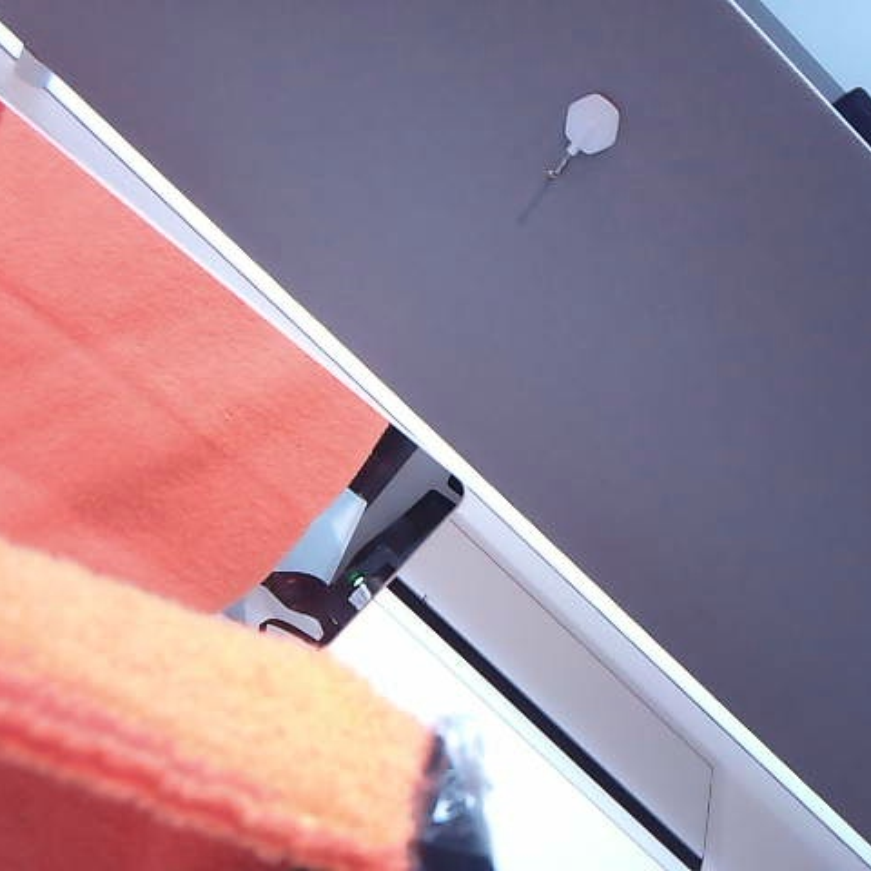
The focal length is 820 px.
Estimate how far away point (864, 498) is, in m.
0.525
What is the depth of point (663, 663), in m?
0.643
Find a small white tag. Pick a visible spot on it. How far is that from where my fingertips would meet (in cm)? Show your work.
Where the fingertips would meet: pixel (417, 754), depth ~ 9.6 cm
Small white tag: pixel (592, 124), depth ~ 46.6 cm
Forward = object depth - fingertip depth = 46.6 - 9.6 = 37.0 cm
Right of the fingertips ~ 6.4 cm
Down from the fingertips ~ -21.1 cm
Distance = sqrt(forward**2 + right**2 + down**2) = sqrt(37.0**2 + 6.4**2 + (-21.1)**2) = 43.1 cm
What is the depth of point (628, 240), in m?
0.491
